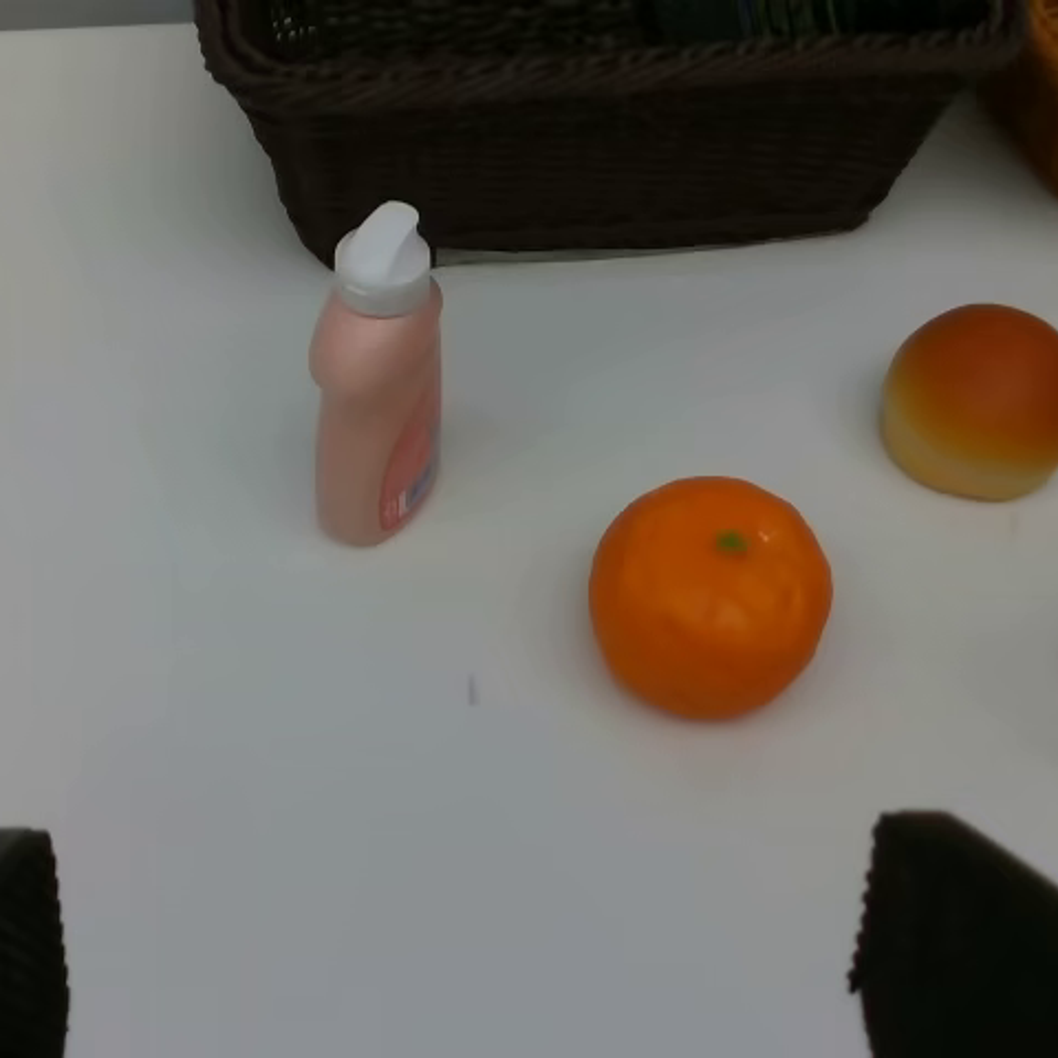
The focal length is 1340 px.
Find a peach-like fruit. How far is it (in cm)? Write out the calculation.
Pixel: (986, 397)
Edge pixels: (984, 305), (984, 501)
Size in pixels = 501 - 305 = 196 px
Physical size ~ 6.7 cm
Depth = focal length * physical size / size in pixels = 1340 * 6.7 / 196 = 45.8 cm
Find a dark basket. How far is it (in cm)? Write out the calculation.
Pixel: (589, 155)
Edge pixels: (254, 131), (929, 131)
Size in pixels = 929 - 254 = 675 px
Physical size ~ 24.8 cm
Depth = focal length * physical size / size in pixels = 1340 * 24.8 / 675 = 49.2 cm
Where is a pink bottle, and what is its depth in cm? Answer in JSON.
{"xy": [380, 386], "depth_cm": 39.7}
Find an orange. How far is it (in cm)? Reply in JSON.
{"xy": [710, 598], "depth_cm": 38.3}
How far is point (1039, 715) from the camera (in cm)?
42.0
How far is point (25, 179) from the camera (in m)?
0.555
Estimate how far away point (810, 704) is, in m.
0.420
